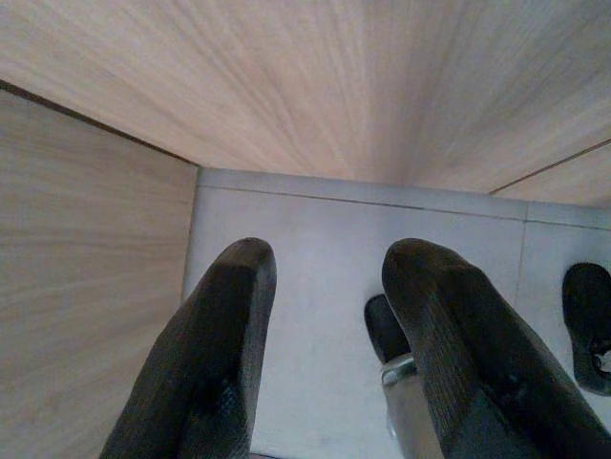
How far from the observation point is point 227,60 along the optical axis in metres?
0.212

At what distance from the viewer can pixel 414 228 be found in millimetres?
662

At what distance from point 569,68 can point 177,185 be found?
588 millimetres

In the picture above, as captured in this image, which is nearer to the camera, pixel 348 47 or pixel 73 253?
pixel 348 47

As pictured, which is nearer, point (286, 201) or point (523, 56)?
point (523, 56)

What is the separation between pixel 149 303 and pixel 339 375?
34.5cm

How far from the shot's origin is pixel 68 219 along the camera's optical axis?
0.429 meters

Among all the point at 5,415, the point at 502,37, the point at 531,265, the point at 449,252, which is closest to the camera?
the point at 449,252

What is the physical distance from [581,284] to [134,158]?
0.706 metres

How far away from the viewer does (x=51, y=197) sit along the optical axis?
40.2 centimetres

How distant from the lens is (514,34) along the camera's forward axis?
146 millimetres

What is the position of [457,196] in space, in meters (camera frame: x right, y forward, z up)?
(0.251, 0.648, 0.052)

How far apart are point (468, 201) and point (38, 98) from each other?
602mm

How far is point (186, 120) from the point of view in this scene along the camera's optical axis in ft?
1.176

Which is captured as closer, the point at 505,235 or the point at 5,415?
the point at 5,415

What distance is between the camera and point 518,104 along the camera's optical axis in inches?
8.43

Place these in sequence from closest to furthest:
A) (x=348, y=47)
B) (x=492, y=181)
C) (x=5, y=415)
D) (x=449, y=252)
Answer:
(x=449, y=252), (x=348, y=47), (x=5, y=415), (x=492, y=181)

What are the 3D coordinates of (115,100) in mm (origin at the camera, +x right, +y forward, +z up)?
(-163, 325, 107)

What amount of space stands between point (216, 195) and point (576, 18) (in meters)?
0.641

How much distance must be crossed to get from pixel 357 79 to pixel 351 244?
18.98 inches

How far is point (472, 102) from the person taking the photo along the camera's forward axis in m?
0.222

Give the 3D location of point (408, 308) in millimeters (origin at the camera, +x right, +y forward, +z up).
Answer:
(23, 88, -18)

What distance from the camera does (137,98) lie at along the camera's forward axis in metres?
0.309
